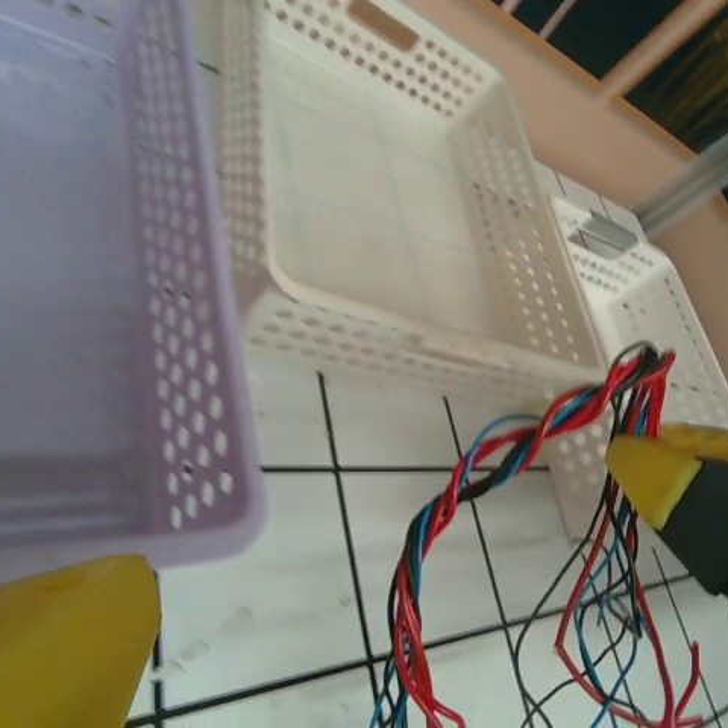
Which way should the camera turn, right or left, for the lilac basket @ (106,439) to leave the frame before whatever is at the centre of the current view does?
right

Poking the lilac basket @ (106,439) so it moves away from the image's vertical centre line: right or left side?
right

